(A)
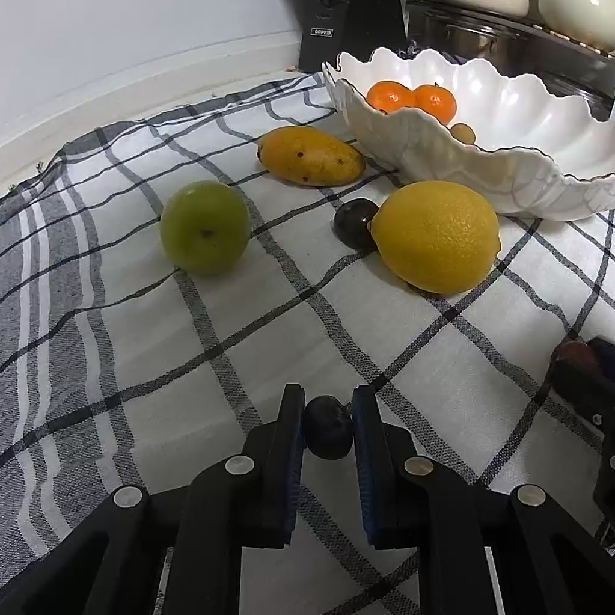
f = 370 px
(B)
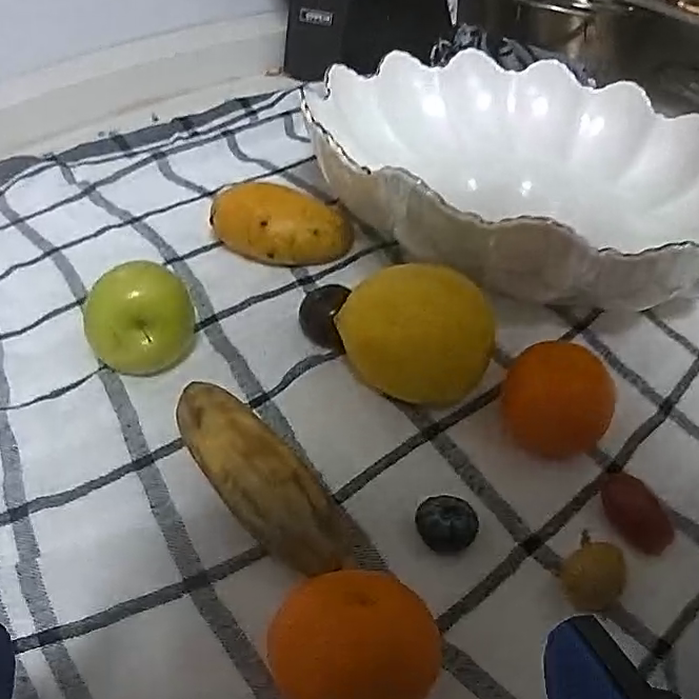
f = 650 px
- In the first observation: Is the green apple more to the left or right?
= left
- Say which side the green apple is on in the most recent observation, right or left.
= left
